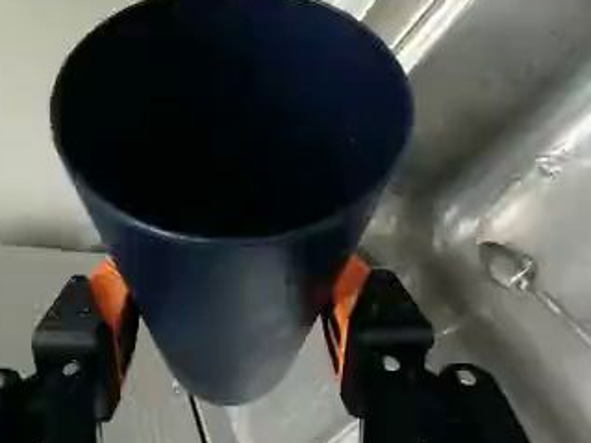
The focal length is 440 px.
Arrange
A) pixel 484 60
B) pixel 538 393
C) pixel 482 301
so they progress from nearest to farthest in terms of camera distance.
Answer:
pixel 484 60 → pixel 538 393 → pixel 482 301

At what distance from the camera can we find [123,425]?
0.41 meters

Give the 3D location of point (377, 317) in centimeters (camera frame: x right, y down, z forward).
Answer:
(2.3, 2.8, 14.0)

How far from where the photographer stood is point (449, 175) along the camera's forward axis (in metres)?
0.50

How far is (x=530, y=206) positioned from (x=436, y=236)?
0.315ft

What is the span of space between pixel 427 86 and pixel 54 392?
14.69 inches

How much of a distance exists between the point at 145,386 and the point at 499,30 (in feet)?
1.52

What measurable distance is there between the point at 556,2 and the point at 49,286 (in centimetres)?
54.0

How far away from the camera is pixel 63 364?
11.7 centimetres

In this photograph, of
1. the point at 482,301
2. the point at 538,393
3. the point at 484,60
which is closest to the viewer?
the point at 484,60

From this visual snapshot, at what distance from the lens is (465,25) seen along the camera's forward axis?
366 millimetres

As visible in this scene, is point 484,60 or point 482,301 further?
point 482,301

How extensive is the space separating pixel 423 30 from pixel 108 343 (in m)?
0.35

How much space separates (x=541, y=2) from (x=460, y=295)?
292 millimetres

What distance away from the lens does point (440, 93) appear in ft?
1.35

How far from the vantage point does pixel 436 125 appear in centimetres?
44.2

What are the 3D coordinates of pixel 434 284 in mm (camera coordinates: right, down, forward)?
(141, 64, 500)

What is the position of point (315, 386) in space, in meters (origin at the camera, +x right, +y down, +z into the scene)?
(0.014, 0.139, 0.400)

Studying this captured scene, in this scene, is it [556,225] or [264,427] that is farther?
[556,225]

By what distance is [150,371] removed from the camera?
0.46m

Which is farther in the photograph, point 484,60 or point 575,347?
point 575,347

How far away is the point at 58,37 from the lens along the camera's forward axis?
369 mm

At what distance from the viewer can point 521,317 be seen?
496mm
